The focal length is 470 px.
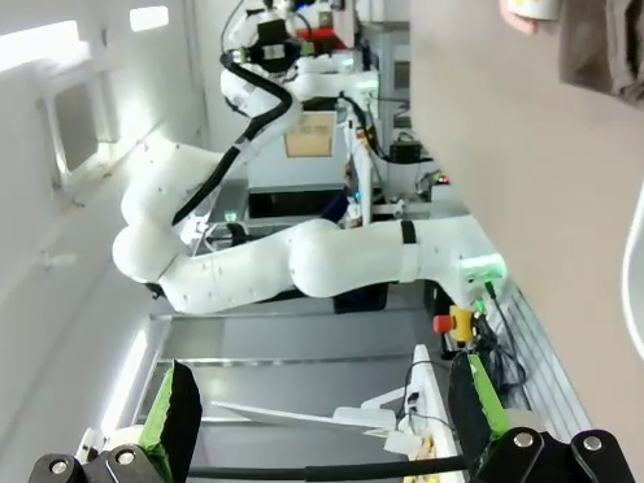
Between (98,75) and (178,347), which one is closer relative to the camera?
(98,75)

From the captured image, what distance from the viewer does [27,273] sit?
2.182 metres

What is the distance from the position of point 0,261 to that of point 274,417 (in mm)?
2139

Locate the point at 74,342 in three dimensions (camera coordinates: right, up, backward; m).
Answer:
(-1.505, -0.627, -2.589)

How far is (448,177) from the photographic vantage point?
2.304 feet

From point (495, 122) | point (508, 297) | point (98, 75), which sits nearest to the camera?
point (495, 122)

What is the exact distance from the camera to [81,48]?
2742 mm

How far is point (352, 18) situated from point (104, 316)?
2.467 m

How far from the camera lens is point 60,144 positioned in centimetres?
253.4

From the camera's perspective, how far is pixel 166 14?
167.16 inches

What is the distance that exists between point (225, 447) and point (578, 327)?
3192 mm

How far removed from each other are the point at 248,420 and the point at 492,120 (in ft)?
10.486

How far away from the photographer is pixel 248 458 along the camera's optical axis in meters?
3.003

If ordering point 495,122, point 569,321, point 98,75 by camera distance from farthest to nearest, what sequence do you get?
point 98,75 → point 495,122 → point 569,321

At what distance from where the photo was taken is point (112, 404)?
2.951 metres

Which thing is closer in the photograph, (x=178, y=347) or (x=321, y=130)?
(x=321, y=130)

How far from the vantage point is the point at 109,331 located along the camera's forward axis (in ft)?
10.086

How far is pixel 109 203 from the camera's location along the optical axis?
3204 millimetres

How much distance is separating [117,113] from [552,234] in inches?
140.06

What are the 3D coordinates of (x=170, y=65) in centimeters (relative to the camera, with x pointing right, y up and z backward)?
(-152.5, 177.9, -441.2)

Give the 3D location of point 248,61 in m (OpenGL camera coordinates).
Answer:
(-0.130, 0.322, -0.803)

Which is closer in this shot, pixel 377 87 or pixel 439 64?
pixel 439 64

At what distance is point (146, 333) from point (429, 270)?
334.0cm
